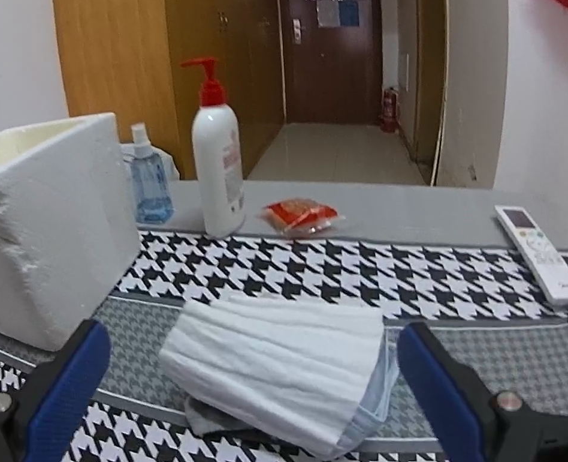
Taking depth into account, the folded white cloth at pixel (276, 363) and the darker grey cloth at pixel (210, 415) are 2.4 inches apart.
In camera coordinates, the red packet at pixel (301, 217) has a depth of 15.8 inches.
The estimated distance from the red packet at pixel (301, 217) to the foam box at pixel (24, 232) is 10.9 inches.
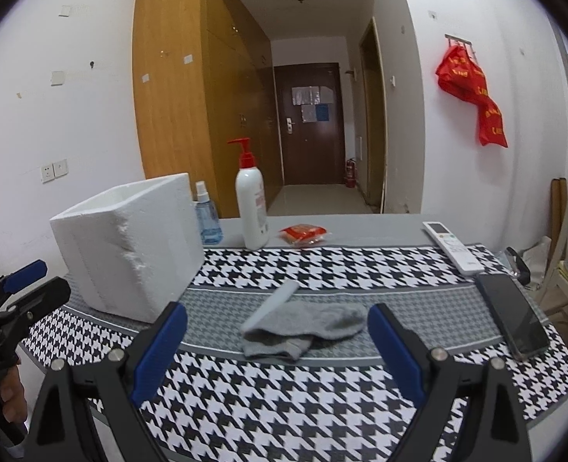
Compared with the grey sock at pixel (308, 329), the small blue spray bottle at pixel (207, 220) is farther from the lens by 9.4 inches.
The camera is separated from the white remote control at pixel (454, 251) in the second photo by 12.9 inches.
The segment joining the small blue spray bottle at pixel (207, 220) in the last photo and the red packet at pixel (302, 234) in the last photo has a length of 7.5 inches.
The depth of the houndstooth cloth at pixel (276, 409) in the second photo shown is 6.4 inches.
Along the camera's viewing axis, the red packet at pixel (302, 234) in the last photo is 16.8 inches out.
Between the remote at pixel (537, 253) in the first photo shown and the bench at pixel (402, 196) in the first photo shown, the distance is 8.4 inches.
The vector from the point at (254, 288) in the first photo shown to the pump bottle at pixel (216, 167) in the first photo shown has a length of 5.2 inches.
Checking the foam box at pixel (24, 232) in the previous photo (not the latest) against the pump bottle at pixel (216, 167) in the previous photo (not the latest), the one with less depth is the foam box.
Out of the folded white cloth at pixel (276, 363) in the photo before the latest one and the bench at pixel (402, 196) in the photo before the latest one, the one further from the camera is the bench.
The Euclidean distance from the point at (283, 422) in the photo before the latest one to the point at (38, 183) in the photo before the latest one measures 9.0 inches.
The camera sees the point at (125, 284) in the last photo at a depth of 9.3 inches.
